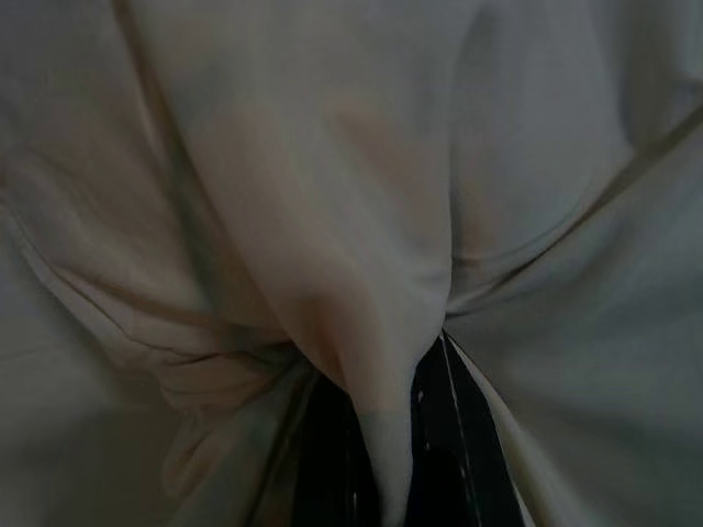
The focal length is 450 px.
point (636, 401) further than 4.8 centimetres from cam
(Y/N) Y
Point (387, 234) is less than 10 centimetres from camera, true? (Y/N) Y
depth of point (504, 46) 7.3 centimetres
